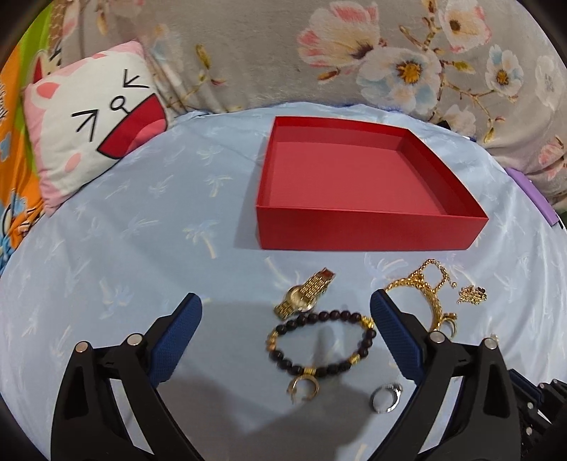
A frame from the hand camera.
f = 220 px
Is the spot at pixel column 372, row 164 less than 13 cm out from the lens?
Nope.
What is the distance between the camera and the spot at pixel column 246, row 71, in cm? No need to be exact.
40
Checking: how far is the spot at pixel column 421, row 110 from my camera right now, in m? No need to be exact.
0.42
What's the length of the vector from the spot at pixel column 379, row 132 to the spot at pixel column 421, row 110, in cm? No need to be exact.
25
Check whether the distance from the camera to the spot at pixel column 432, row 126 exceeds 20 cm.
Yep.
